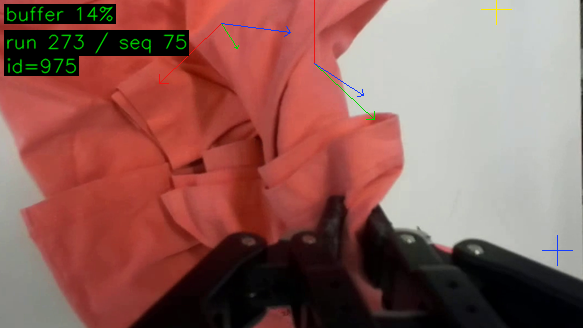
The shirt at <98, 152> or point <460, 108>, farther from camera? Point <460, 108>
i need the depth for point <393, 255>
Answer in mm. Approximately 123 mm
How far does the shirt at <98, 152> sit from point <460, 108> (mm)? Approximately 312 mm
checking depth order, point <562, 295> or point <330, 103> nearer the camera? Point <562, 295>
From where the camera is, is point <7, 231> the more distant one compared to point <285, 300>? Yes
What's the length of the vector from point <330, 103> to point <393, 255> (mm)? Approximately 75 mm
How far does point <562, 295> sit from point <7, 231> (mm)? Approximately 295 mm
